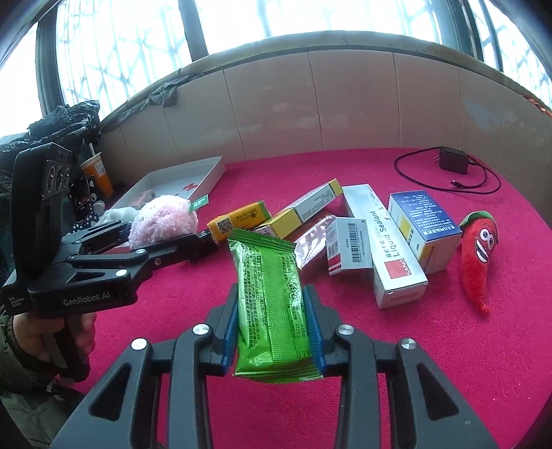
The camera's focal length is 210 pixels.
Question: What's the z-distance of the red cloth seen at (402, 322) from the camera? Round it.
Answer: 15 centimeters

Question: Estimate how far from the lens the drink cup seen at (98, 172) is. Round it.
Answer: 49 centimeters

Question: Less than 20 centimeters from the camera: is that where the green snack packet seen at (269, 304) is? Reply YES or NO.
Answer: YES

